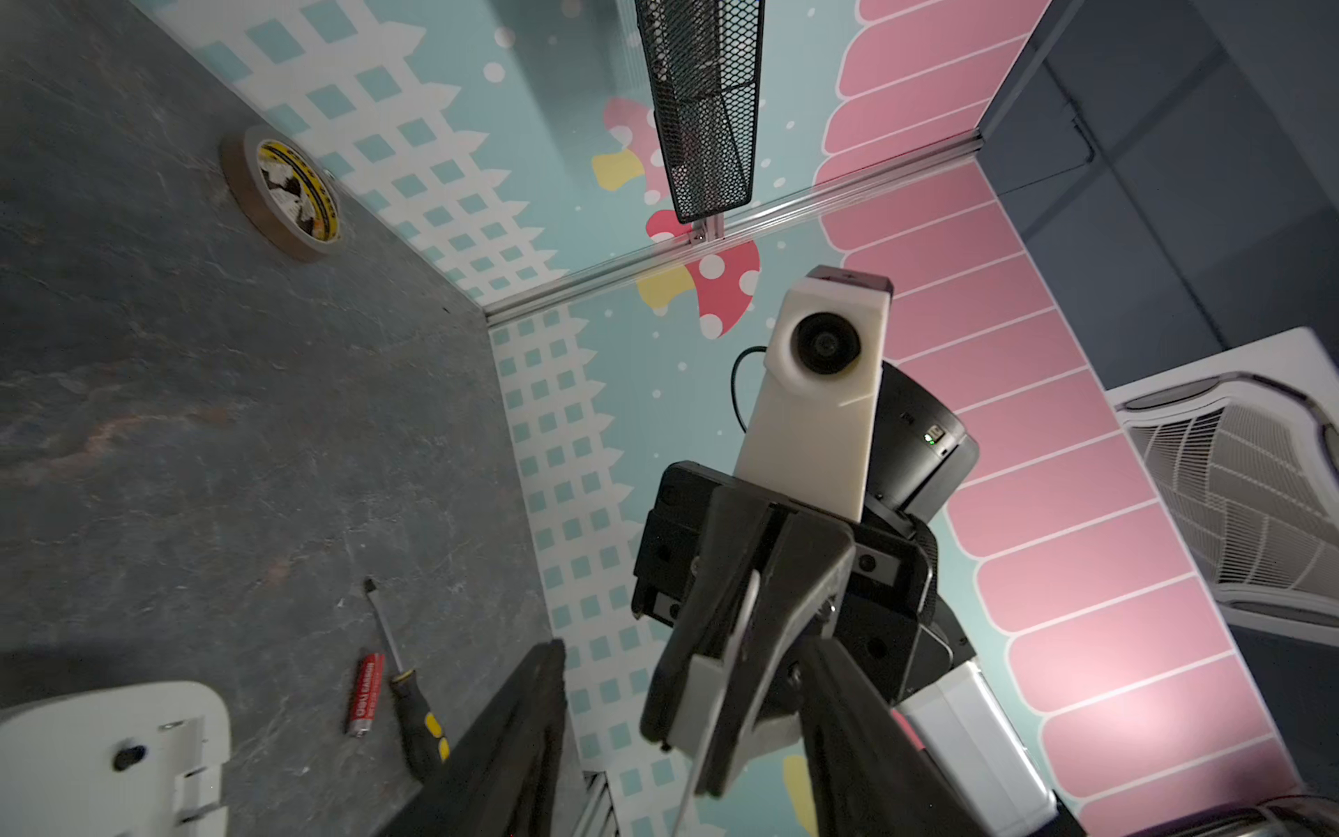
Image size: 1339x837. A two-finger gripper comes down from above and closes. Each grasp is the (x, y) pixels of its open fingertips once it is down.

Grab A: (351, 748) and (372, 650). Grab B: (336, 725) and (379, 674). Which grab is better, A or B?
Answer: A

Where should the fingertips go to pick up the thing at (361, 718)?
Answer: [[337, 681], [380, 714]]

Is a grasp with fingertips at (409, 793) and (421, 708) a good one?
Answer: No

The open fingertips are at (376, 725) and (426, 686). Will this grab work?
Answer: Yes

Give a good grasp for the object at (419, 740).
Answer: [[395, 666], [418, 775]]

